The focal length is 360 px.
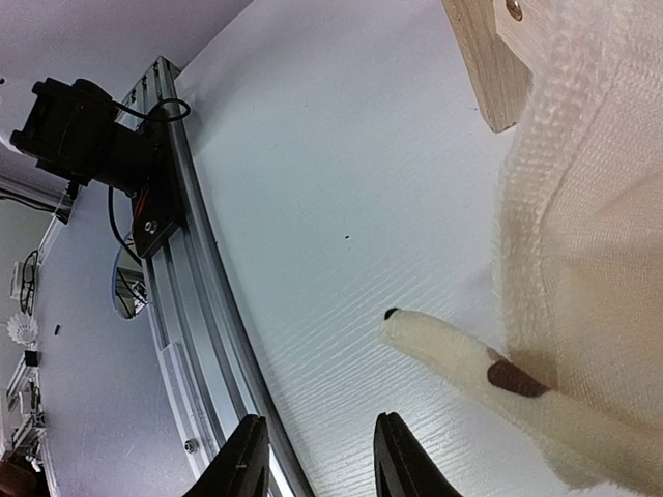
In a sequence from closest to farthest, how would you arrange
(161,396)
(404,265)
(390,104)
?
(404,265) < (390,104) < (161,396)

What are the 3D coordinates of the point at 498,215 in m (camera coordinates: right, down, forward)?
(0.093, -0.018, 0.174)

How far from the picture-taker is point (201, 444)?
0.749ft

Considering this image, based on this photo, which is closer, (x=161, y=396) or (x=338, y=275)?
(x=338, y=275)

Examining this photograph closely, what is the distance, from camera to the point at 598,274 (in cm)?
13.8

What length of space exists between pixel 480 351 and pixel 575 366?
50mm

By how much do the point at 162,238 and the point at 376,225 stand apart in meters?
0.201

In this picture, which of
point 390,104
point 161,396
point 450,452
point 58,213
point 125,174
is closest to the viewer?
point 450,452

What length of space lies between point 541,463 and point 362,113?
244mm

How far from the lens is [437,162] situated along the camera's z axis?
202 mm

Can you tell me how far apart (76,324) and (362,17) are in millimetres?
510

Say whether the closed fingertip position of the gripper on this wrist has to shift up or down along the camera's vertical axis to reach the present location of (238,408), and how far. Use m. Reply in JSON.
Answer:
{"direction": "down", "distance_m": 0.057}

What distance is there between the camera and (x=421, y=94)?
220 mm

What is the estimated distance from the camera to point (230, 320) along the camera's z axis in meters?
0.249

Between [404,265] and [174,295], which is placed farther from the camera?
[174,295]

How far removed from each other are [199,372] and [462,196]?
22.0cm

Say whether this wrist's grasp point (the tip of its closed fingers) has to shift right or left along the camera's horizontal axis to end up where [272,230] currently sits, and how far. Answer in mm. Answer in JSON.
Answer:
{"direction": "left", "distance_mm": 37}

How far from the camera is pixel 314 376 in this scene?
0.689 feet

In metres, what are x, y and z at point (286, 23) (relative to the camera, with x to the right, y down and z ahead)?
(-0.041, -0.241, 0.326)

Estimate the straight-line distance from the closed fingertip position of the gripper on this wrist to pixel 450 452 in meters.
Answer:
0.106

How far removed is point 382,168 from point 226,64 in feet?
0.860

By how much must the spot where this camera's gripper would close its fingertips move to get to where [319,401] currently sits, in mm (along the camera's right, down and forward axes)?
(-2, 41, 110)

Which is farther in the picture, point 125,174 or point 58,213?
point 58,213

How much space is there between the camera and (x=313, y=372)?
0.211 m

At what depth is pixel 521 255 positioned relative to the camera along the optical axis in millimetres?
158

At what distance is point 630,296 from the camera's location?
0.413ft

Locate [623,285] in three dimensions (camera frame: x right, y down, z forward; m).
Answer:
(0.144, 0.017, 0.129)
